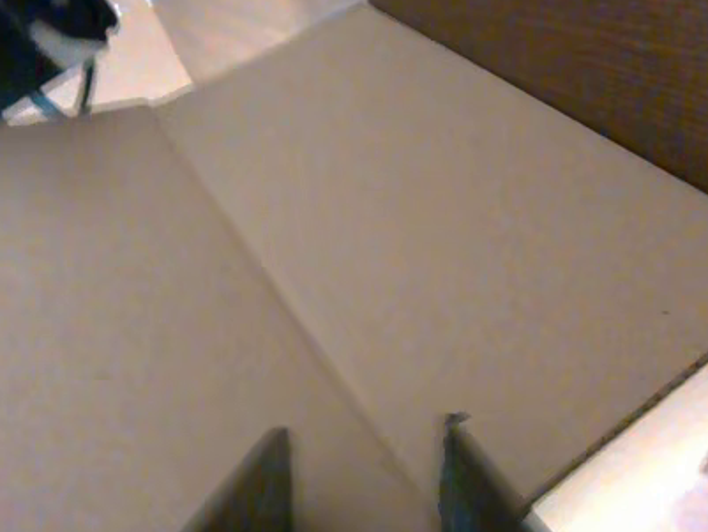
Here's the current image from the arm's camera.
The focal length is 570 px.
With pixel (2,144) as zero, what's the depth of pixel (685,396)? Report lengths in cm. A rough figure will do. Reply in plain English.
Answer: Looks like -8 centimetres.
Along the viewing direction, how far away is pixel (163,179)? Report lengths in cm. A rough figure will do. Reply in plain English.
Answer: It's 18 centimetres away.
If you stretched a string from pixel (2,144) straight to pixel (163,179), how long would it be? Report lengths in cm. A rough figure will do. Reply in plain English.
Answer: I'd say 7 centimetres.
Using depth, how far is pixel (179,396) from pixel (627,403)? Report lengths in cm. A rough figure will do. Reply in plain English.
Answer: Roughly 9 centimetres in a straight line.
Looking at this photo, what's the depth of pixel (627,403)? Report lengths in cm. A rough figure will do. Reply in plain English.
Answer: The depth is 11 centimetres.
